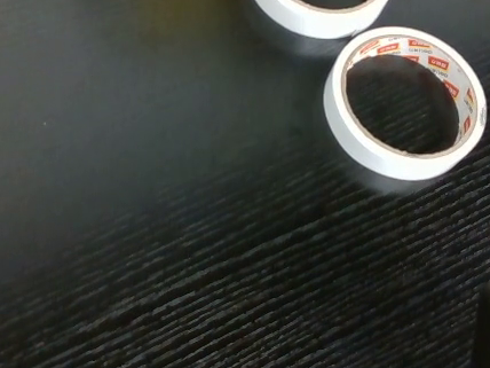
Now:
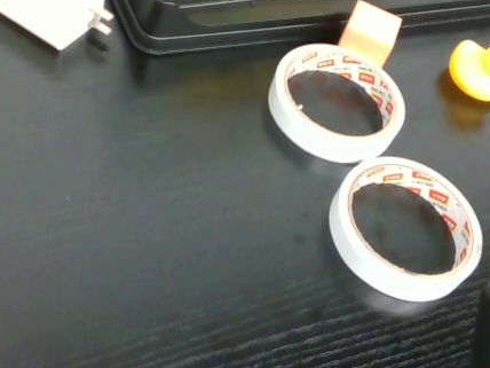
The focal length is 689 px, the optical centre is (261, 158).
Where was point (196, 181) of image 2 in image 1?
[178, 84]
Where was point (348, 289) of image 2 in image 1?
[350, 177]
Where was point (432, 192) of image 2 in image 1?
[431, 58]
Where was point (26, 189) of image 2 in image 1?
[0, 120]
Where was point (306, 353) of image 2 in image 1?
[313, 251]
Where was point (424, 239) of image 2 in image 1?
[425, 111]
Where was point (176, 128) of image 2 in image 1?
[149, 26]
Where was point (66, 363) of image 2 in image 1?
[74, 297]
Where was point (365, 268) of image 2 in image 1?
[366, 154]
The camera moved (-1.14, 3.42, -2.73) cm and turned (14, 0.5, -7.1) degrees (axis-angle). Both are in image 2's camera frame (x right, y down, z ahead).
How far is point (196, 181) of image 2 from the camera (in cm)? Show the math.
In image 1: (178, 84)
Lens distortion: small
Without the rotation = (178, 84) rotated by (-14, -0.5, 7.1) degrees = (171, 243)
Disparity in y = 243 - 181 = 62 px
Pixels from centre = 243 - 158 = 85 px
Depth = (focal length * move down - pixels from centre * move ahead) / disparity = (689 * 3.42 - 85 * (-2.73)) / 62 = (2356.38 - (-232.05)) / 62 = 2588.43 / 62 = 41.7 cm
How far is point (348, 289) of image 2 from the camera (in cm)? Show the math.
In image 1: (350, 177)
Lens distortion: small
Without the rotation = (350, 177) rotated by (-14, -0.5, 7.1) degrees = (333, 361)
Disparity in y = 361 - 289 = 72 px
Pixels from centre = 361 - 158 = 203 px
Depth = (focal length * move down - pixels from centre * move ahead) / disparity = (689 * 3.42 - 203 * (-2.73)) / 72 = (2356.38 - (-554.19)) / 72 = 2910.57 / 72 = 40.4 cm
